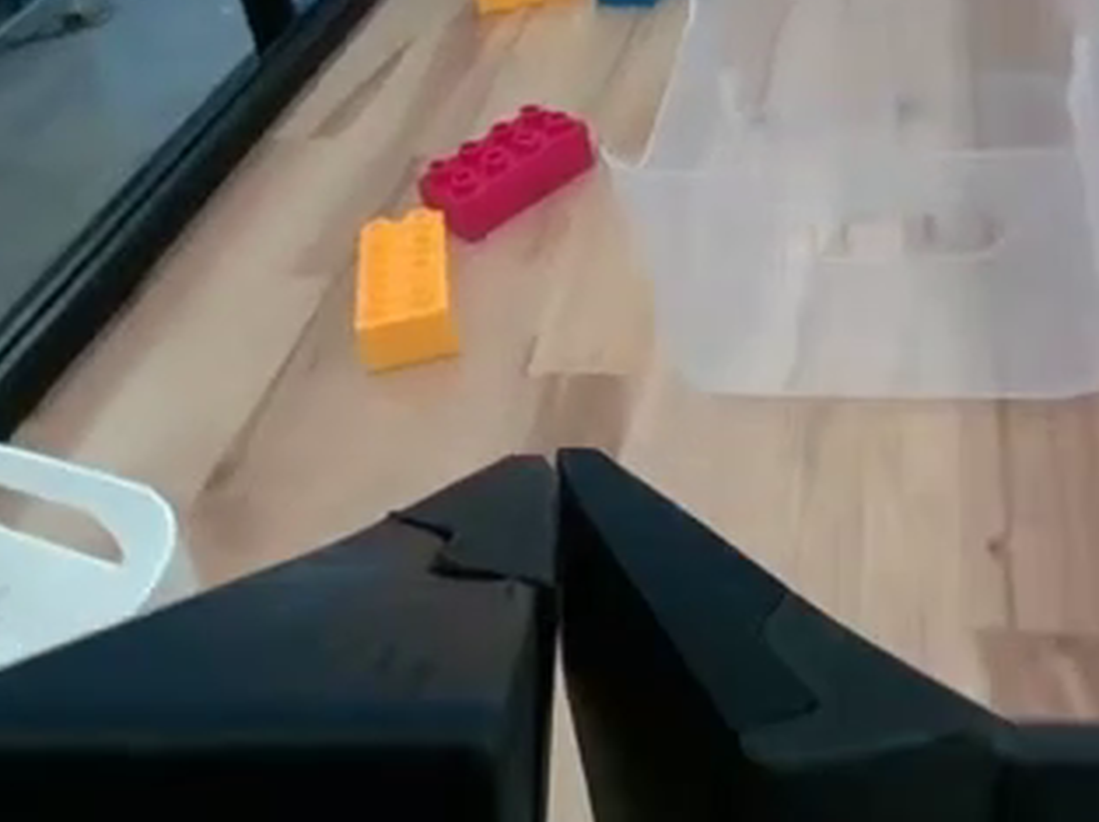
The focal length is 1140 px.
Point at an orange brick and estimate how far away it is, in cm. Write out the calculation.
Location: (404, 299)
Edges: (358, 294), (445, 285)
Size in pixels = sqrt((445 - 358)^2 + (294 - 285)^2) = 87 px
True size: about 3.0 cm
Distance from the camera = focal length * true size / size in pixels = 1140 * 3.0 / 87 = 39.3 cm
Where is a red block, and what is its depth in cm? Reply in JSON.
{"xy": [526, 155], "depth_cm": 44.4}
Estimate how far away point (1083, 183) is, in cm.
25.8
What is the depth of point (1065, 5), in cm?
45.7
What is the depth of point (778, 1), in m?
0.53
